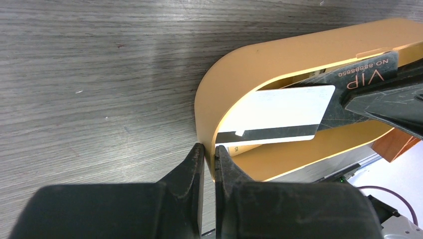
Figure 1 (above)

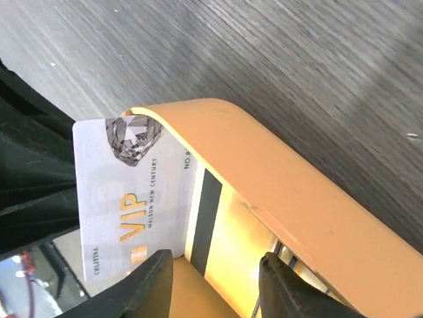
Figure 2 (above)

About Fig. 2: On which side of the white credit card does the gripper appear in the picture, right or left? Right.
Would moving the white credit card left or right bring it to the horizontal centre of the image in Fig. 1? Left.
